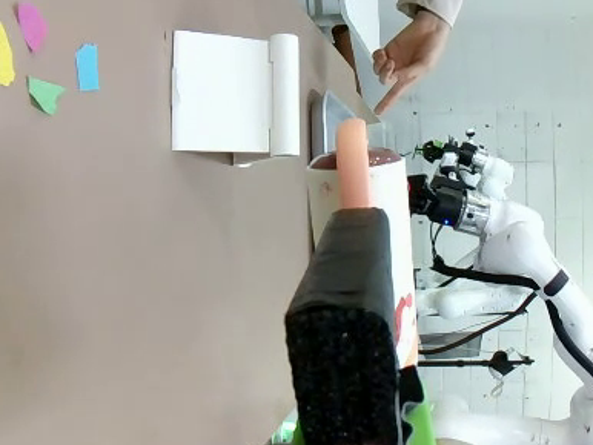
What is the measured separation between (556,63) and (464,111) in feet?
2.77

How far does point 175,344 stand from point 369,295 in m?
0.38

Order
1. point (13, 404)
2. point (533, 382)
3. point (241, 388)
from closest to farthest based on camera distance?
point (13, 404) < point (241, 388) < point (533, 382)

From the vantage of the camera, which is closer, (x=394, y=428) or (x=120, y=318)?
(x=394, y=428)

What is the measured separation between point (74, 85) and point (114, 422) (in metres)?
0.23

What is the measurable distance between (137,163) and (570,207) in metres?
4.14

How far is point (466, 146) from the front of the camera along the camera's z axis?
86.64 inches

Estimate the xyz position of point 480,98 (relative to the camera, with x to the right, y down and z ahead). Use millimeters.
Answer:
(1423, -968, 4123)

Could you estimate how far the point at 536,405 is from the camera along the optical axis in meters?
3.75

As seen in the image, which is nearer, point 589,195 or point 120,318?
point 120,318

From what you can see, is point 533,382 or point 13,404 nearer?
point 13,404

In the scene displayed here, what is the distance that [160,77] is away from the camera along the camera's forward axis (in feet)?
1.41

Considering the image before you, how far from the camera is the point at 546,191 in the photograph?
13.042 feet

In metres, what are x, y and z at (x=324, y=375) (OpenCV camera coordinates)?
(0.005, 0.026, 0.091)

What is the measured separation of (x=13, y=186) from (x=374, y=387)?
9.94 inches

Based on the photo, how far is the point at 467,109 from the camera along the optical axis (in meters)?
4.15

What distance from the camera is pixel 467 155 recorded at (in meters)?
2.19

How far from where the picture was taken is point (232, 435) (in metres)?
0.55

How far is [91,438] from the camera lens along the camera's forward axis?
33.0cm

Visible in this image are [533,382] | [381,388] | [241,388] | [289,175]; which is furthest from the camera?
[533,382]

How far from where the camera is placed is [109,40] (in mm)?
358

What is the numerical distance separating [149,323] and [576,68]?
14.221 feet

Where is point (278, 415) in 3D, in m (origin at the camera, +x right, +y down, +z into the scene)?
(-0.024, 0.251, 0.699)
